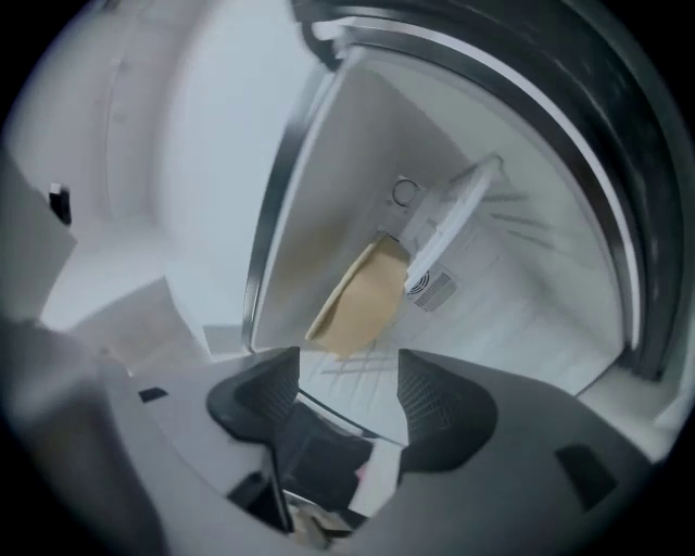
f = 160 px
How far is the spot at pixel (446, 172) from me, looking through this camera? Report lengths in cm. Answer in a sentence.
The distance between the lens and the spot at pixel (446, 172) is 18.4 cm.
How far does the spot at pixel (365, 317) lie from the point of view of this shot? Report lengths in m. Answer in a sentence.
The camera is separated from the spot at pixel (365, 317) by 0.145 m.
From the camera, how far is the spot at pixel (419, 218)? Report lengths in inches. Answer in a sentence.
The spot at pixel (419, 218) appears at a camera distance of 10.9 in.
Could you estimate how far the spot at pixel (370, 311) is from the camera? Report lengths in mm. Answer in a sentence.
The distance from the camera to the spot at pixel (370, 311) is 142 mm.
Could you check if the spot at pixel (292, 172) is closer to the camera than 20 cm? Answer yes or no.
yes
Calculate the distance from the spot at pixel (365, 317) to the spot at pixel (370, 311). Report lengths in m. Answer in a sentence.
Taking depth into account, the spot at pixel (365, 317) and the spot at pixel (370, 311) are 0.009 m apart.
